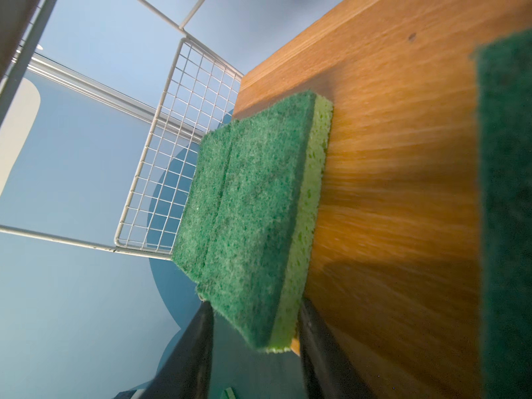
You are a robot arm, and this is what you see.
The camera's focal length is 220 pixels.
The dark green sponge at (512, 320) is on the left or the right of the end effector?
That's right.
